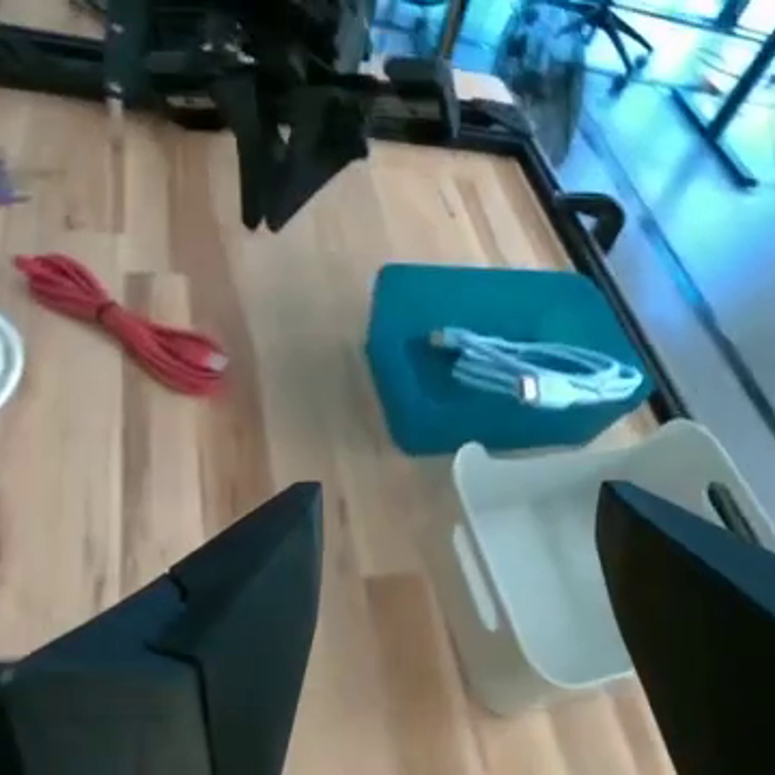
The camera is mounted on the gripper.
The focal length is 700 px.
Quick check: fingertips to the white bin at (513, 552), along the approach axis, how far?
11.1 in.
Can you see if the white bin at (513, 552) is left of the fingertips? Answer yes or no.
No.
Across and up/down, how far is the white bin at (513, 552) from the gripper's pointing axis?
2.2 in to the right; 7.7 in down.
